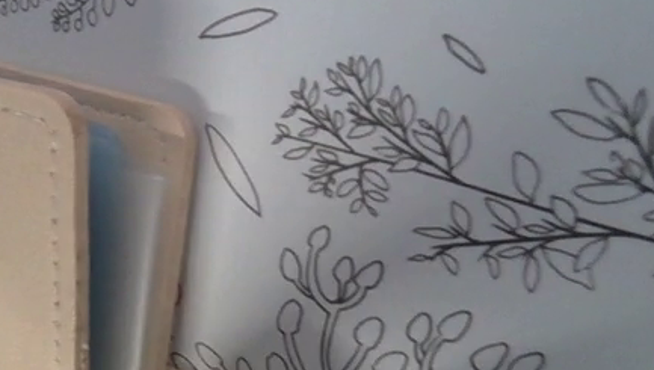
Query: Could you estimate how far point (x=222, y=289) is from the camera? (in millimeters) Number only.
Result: 93
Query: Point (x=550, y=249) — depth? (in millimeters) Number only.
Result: 76
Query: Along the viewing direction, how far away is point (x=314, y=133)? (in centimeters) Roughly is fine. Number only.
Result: 8
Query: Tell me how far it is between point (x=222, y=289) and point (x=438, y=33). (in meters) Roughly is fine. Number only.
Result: 0.04
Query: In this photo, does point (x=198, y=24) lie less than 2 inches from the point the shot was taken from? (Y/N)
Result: N
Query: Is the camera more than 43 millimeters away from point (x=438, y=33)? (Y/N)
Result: Y
